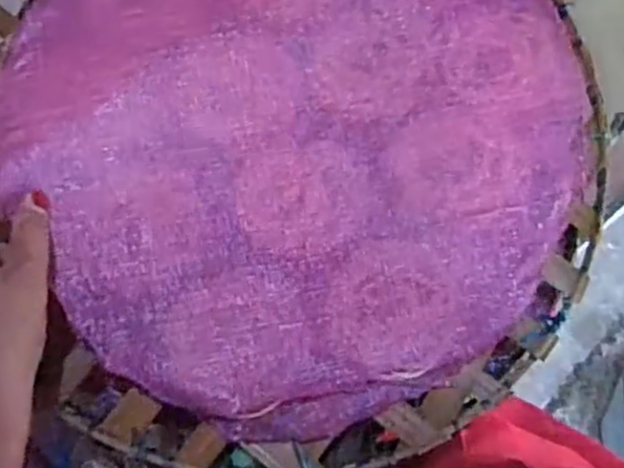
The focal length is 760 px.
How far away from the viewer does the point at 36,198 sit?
430 millimetres

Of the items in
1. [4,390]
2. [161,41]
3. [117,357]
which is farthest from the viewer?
[161,41]

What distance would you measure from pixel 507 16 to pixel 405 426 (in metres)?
0.271

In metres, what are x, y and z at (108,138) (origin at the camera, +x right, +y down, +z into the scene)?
(-0.117, -0.057, 0.455)

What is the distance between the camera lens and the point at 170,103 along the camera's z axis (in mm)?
466

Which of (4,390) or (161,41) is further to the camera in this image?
(161,41)

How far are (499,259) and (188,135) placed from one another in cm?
20.1

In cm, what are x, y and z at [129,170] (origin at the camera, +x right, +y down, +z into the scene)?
(-10.4, -3.8, 45.3)

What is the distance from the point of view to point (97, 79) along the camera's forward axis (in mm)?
465

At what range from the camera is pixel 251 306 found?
1.447 feet

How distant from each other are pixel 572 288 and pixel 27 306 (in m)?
0.306

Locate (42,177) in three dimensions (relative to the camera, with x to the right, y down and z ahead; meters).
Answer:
(-0.148, -0.033, 0.442)

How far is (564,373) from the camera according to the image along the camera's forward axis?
142.6 centimetres

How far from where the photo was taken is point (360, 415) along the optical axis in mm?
432

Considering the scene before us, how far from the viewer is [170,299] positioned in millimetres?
440

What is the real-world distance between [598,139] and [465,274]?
129 mm

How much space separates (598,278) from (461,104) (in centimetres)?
110.8

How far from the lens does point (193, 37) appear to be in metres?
0.481

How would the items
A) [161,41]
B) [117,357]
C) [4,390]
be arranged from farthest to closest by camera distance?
[161,41] > [117,357] > [4,390]

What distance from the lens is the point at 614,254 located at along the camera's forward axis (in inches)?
57.85

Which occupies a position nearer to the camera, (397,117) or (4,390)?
(4,390)

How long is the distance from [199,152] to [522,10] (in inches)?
9.16
